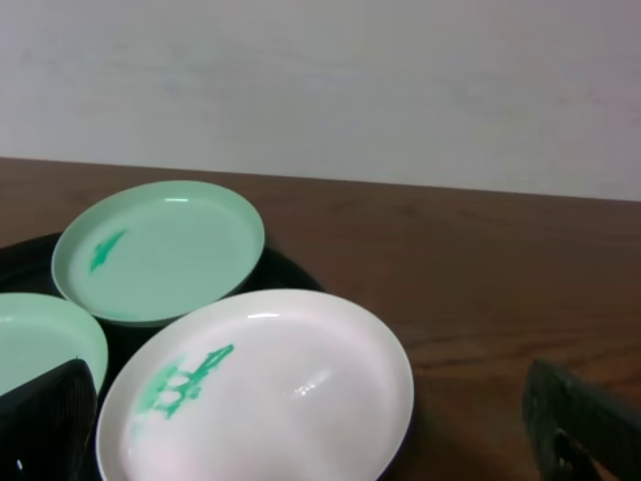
(1) If this photo were placed immediately to the left of another photo, would the back mint plate seen at (162, 251) be closer to the join than to this photo's outer edge?
Solution: no
(2) To move the back mint plate seen at (162, 251) farther from the middle of the picture, which way would it have to go, left or right?
Solution: left
